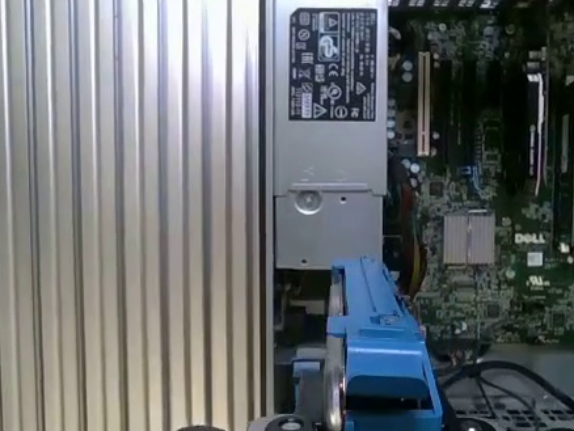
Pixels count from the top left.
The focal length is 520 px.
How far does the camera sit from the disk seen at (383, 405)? ~0.113 metres.
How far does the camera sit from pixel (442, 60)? ~0.429 metres.
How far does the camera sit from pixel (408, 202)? ~0.372 metres.
